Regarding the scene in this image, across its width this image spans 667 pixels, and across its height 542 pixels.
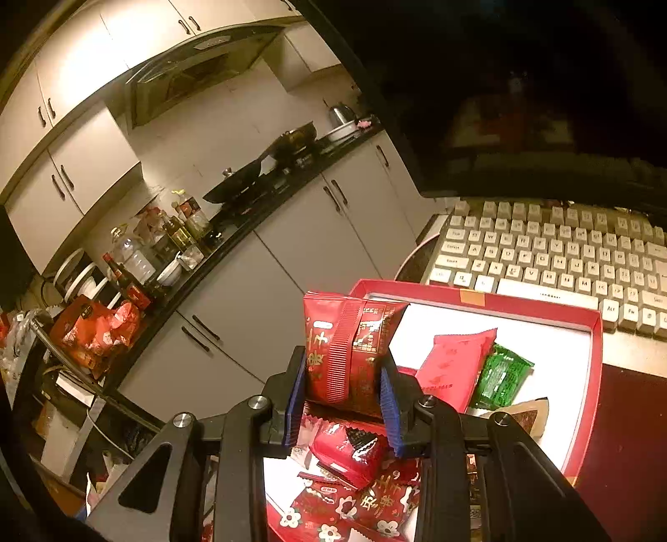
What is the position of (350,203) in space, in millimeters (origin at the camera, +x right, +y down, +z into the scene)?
(45, -381, 1120)

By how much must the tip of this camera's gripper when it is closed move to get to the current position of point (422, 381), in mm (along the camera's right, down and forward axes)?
(58, 32, 43)

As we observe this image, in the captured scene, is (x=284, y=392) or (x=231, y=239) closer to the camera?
(x=284, y=392)

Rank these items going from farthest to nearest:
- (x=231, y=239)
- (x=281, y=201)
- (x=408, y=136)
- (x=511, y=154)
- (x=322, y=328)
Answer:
1. (x=281, y=201)
2. (x=231, y=239)
3. (x=408, y=136)
4. (x=511, y=154)
5. (x=322, y=328)

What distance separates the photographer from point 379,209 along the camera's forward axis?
4.122 ft

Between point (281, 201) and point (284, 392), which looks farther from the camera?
point (281, 201)

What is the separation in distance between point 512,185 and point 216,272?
817 millimetres

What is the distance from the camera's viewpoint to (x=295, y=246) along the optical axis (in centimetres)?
96.4

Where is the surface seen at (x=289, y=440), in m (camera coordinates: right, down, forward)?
(-0.016, 0.048, 0.069)

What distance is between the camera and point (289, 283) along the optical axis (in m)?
0.97

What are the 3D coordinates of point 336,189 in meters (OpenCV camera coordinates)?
(-0.020, -0.424, 1.051)

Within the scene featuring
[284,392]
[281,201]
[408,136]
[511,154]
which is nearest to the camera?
[284,392]

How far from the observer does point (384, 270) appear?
1351mm

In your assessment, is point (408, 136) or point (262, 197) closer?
point (408, 136)

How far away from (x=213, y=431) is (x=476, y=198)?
336 mm

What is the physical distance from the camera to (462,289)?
0.22 m

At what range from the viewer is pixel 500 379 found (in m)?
0.15

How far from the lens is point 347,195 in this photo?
3.609 ft

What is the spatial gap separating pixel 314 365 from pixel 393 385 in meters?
0.04

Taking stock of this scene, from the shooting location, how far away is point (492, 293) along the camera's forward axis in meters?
0.20

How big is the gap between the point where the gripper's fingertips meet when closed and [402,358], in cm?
12.2

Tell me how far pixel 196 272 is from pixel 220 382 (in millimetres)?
406

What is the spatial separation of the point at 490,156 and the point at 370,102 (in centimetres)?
15.3

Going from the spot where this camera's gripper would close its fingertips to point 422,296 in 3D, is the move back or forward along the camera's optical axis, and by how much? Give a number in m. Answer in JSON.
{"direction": "forward", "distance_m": 0.128}

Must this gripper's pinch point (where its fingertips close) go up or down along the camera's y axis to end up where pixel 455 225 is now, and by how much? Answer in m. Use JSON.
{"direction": "up", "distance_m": 0.109}

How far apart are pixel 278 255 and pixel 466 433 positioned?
0.91 meters

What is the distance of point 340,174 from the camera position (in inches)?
41.59
